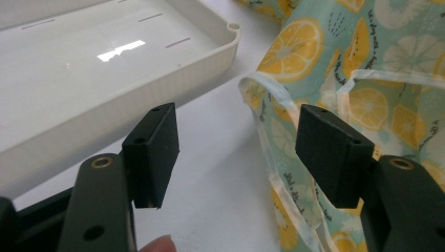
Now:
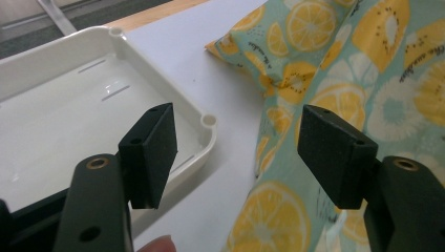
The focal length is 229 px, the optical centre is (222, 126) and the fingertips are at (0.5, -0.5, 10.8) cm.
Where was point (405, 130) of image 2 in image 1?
[408, 16]
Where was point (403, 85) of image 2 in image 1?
out of view
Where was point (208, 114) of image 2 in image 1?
[233, 23]
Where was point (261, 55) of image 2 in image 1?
out of view
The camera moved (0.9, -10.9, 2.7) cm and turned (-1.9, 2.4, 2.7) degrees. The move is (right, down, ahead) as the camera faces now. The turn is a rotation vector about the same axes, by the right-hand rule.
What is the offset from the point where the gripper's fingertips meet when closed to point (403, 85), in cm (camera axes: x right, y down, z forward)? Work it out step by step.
In image 1: out of view, so can't triangulate
Depth by eye ~ 15.8 cm
Right of the camera ~ 12.7 cm
Down from the camera ~ -2.8 cm
From the fingertips = (right, down, depth) - fingertips = (12.7, -2.8, 15.8) - (0.5, -0.5, 10.8) = (12.2, -2.3, 5.0) cm
Is that point where the fingertips would close? no
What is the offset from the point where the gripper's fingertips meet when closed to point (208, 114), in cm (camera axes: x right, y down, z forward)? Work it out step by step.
In image 1: (233, 23)
Lens distortion: small
With the camera's turn undone = (233, 23) rotated by (1.9, -2.4, -2.7) degrees = (218, 14)
Shift in y = 14 - 114 = -100 px
Pixels from centre = 14 - 126 = -112 px
Depth = (focal length * move down - pixels from centre * move ahead) / shift = (229 * (-10.9) - (-112) * 2.7) / (-100) = (-2496.1 - (-302.4)) / (-100) = -2193.7 / (-100) = 21.9 cm
Right of the camera = (x - centre x) * depth / focal length = (208 - 222) * 21.9 / 229 = -1.3 cm
Down from the camera = (y - centre y) * depth / focal length = (114 - 126) * 21.9 / 229 = -1.1 cm
From the fingertips = (right, down, depth) - fingertips = (-1.3, -1.1, 21.9) - (0.5, -0.5, 10.8) = (-1.8, -0.6, 11.1) cm
Is that point where the fingertips would close? no
